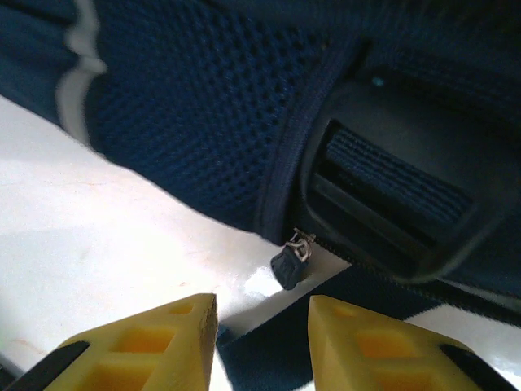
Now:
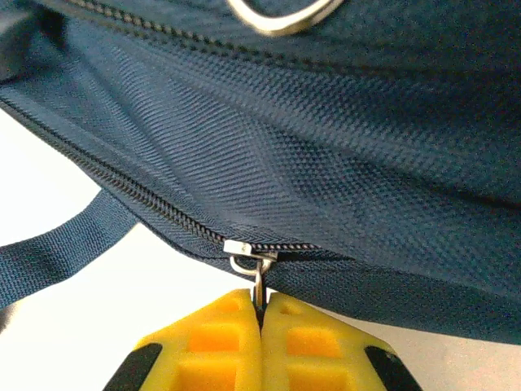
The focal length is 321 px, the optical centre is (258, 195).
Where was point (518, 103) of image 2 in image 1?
out of view
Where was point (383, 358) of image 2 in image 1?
on the gripper
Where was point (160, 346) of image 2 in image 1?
on the gripper
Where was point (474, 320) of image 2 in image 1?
out of view
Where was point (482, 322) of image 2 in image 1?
out of view
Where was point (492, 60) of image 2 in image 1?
out of view
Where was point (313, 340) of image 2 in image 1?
moved
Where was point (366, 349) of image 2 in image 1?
on the gripper
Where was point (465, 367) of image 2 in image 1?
out of view
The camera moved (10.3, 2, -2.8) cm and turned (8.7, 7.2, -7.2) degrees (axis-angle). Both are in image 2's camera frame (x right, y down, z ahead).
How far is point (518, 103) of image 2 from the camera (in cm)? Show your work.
Same point in image 1: out of view, so can't triangulate
Estimated depth ≈ 4.8 cm
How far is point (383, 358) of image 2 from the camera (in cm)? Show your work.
Same point in image 1: it moves with the camera, so can't triangulate
Estimated depth ≈ 6.0 cm
